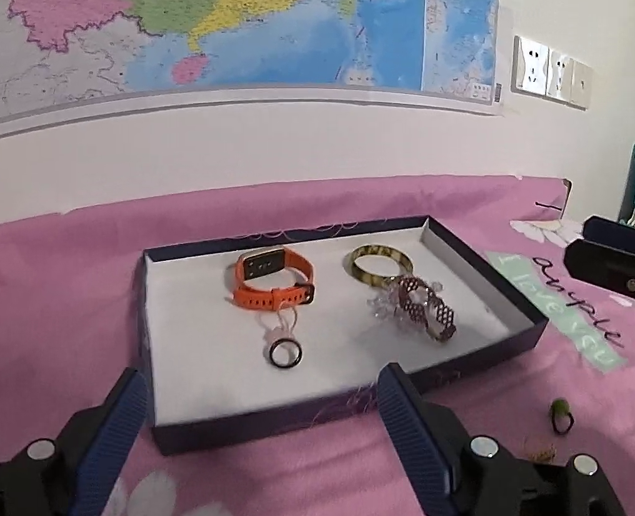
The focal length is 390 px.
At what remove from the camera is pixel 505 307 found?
31.5 cm

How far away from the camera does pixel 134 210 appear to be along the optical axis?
36.6 cm

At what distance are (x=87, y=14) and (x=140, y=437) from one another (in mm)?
368

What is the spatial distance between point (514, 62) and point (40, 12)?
1.986ft

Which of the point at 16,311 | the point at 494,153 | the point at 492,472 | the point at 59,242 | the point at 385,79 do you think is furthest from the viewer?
the point at 494,153

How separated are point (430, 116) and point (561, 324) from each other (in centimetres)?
30.0

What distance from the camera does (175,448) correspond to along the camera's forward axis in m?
0.181

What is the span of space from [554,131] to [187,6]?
612 millimetres

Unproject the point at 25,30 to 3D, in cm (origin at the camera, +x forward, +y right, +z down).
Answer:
(24.2, -27.0, -22.9)

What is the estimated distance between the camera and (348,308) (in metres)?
0.313

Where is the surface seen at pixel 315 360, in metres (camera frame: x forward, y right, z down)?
(0.261, -0.001, 0.071)

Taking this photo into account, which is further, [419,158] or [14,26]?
[419,158]

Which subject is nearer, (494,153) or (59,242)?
(59,242)

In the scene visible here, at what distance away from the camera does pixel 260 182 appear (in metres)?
0.425

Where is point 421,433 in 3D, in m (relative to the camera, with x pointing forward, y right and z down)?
(0.082, 0.026, 0.041)

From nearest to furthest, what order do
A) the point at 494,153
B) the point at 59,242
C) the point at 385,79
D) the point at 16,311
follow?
the point at 16,311
the point at 59,242
the point at 385,79
the point at 494,153

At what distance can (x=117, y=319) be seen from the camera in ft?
0.898

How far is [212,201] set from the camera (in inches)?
15.55

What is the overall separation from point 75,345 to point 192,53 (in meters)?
0.291

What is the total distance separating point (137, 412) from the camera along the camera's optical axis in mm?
90

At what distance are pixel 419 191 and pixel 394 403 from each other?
42.2 cm

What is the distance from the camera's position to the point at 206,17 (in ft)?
1.030

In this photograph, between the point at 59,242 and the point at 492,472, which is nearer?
the point at 492,472
